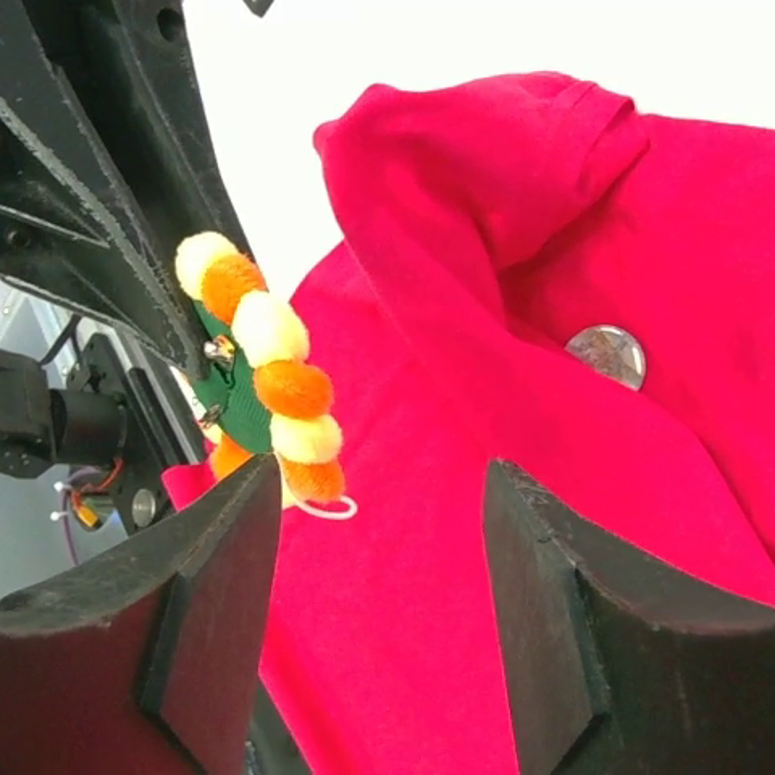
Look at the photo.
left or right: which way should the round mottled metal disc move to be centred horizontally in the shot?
left
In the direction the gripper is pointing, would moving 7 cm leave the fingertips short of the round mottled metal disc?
Yes.
